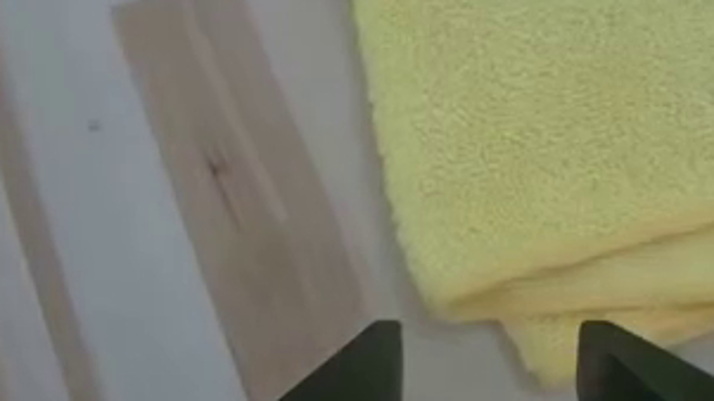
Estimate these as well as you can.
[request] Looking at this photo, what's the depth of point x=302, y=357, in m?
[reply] 0.207 m.
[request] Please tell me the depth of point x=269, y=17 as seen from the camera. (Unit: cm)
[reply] 23.0 cm.
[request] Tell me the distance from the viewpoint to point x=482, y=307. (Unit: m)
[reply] 0.202 m.
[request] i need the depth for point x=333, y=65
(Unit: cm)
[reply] 22.5 cm.
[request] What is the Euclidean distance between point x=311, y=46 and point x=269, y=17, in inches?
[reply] 0.6 in.
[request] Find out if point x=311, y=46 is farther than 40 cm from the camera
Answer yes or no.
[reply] No.
